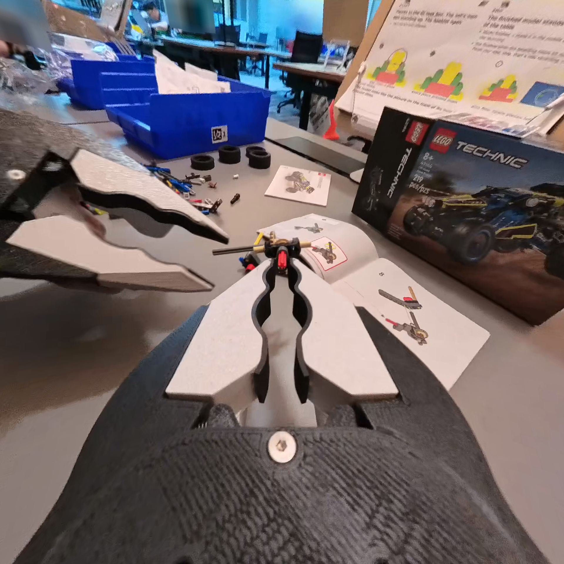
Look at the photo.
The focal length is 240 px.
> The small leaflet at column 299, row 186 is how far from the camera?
Approximately 428 mm.
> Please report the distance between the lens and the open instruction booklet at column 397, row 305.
Approximately 247 mm.
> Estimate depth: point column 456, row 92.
Approximately 317 mm.
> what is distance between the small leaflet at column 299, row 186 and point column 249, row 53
Approximately 3439 mm.
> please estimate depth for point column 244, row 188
Approximately 407 mm.
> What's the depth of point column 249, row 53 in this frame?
Approximately 2758 mm.
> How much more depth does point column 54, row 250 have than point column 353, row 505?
Approximately 83 mm.
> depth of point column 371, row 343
Approximately 79 mm.
